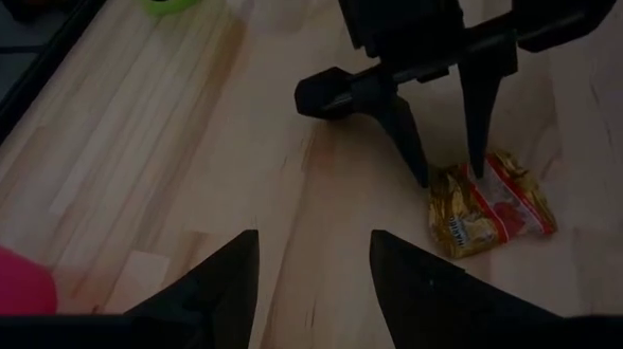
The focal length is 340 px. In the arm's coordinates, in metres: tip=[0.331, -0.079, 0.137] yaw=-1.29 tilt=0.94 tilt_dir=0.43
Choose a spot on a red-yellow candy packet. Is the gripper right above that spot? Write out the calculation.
Red-yellow candy packet: at (490, 209)
Going straight down, the gripper lands at: (345, 332)
Offset right in the image ≈ 0.106 m
Offset up in the image ≈ 0.070 m
Image right, in the arm's axes = (cos(yaw), sin(yaw)) = (cos(-1.29), sin(-1.29)) = (0.277, -0.961)
Image up, in the arm's axes = (-sin(yaw), cos(yaw)) = (0.961, 0.277)
Move = offset right · image right + offset up · image up = 0.106 · (0.277, -0.961) + 0.070 · (0.961, 0.277) = (0.097, -0.082) m
Goal = tip + move = (0.331, -0.079) + (0.097, -0.082) = (0.428, -0.161) m
Distance to move = √(0.097² + (-0.082)²) = 0.127 m
Lined up (within 0.02 m)? 0.127 ≥ 0.02, so no
